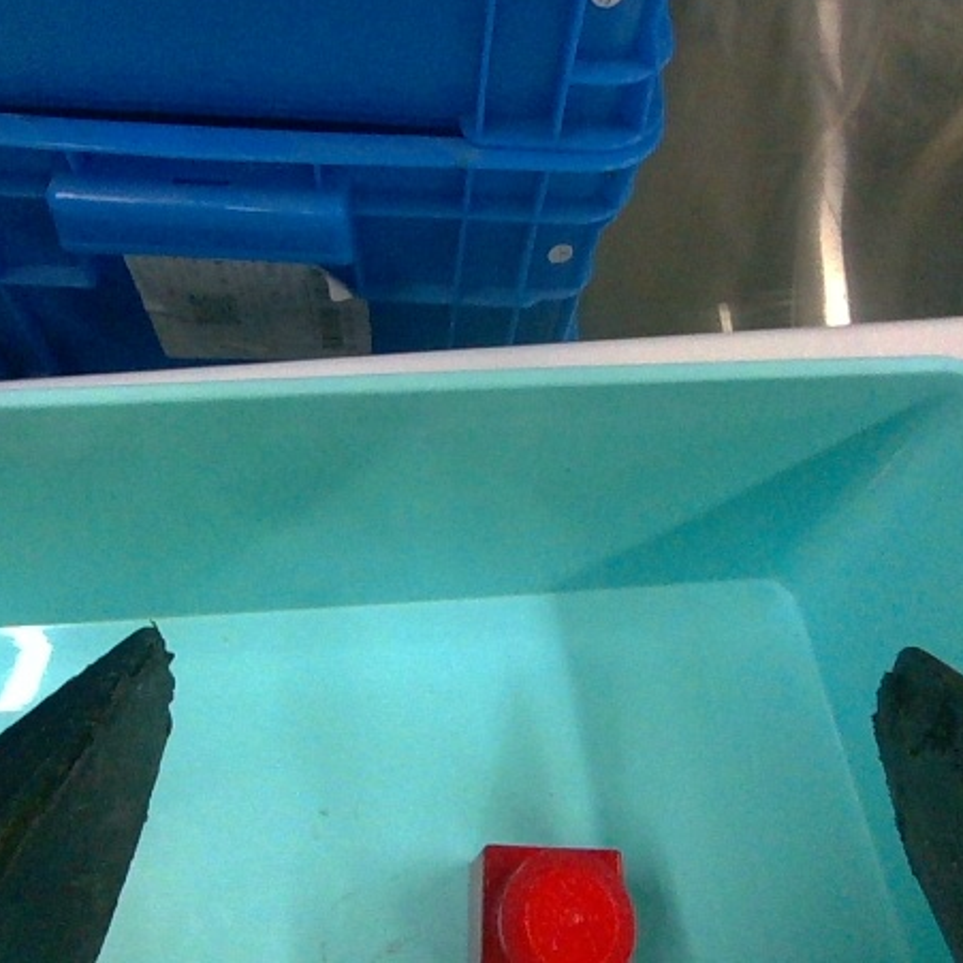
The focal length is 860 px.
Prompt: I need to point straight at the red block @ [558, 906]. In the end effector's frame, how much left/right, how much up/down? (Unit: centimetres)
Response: The gripper should go 1.2 centimetres right and 7.9 centimetres down.

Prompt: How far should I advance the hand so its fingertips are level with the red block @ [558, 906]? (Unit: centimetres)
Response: Still 2.1 centimetres.

